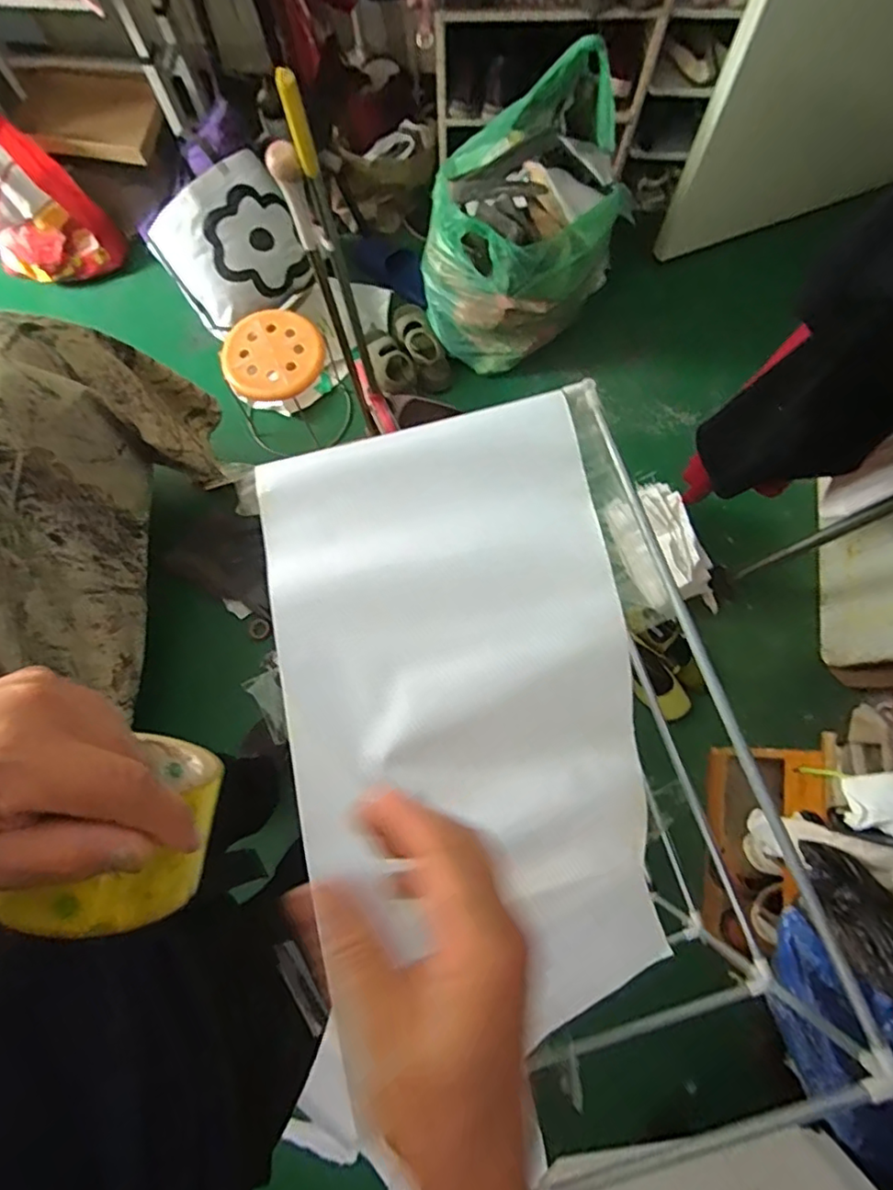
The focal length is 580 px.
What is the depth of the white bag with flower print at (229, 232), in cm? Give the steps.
Endpoints: (196, 176), (282, 306)
True size ≈ 37.8 cm
Size in the image = √((282 - 196)² + (306 - 176)²) = 156 px
Depth = focal length × true size / size in the image = 580 × 37.8 / 156 = 140.5 cm
